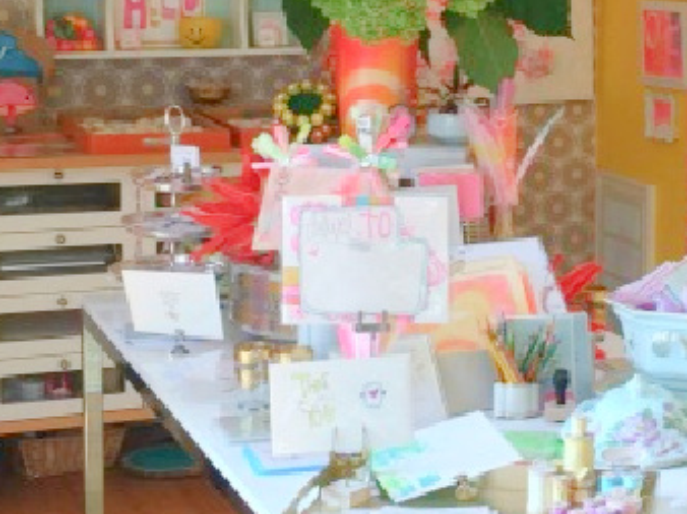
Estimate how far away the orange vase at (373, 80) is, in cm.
304.1
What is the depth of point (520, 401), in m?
2.68
